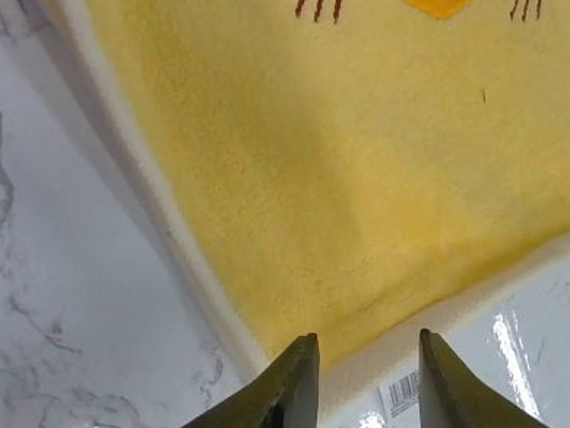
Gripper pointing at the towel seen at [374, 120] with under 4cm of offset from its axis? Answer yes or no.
Yes.
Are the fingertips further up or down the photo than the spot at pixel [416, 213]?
Down.
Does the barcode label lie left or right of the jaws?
Right.
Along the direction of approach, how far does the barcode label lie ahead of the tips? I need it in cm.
Around 2.9cm.
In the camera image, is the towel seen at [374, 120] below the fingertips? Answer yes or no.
No.
